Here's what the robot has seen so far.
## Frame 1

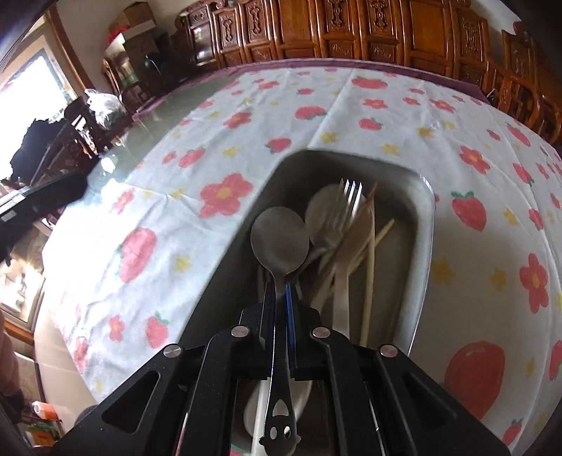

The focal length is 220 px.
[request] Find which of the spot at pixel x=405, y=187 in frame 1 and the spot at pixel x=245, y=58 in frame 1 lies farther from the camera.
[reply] the spot at pixel x=245, y=58 in frame 1
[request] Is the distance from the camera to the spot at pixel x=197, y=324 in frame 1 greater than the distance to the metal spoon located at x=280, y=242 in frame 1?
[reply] no
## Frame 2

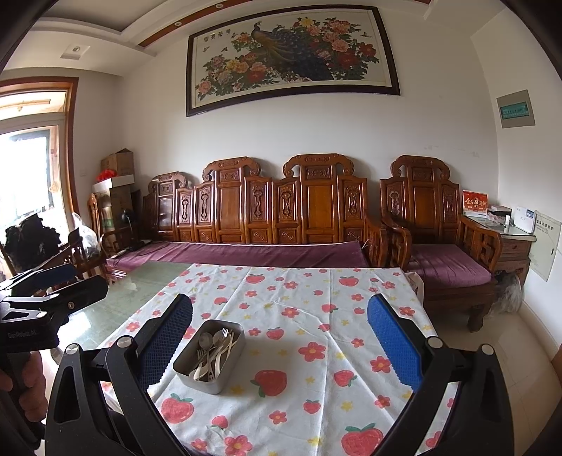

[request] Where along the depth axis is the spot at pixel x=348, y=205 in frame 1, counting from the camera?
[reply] around 161 mm
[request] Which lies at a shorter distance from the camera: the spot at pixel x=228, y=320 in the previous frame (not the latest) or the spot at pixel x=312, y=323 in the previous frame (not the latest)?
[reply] the spot at pixel x=312, y=323 in the previous frame (not the latest)
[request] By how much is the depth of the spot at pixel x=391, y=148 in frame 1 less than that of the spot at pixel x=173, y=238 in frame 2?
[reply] 1640 mm
